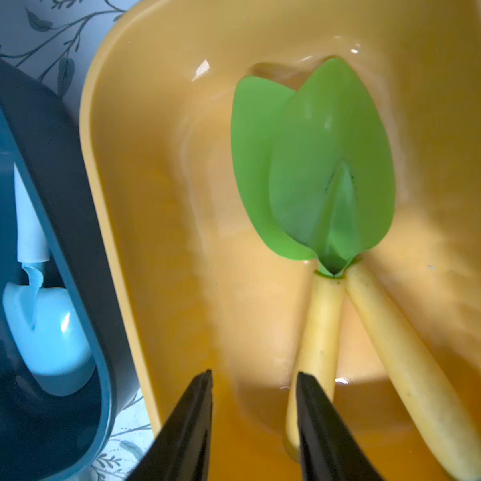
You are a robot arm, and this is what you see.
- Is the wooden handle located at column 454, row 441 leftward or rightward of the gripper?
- right
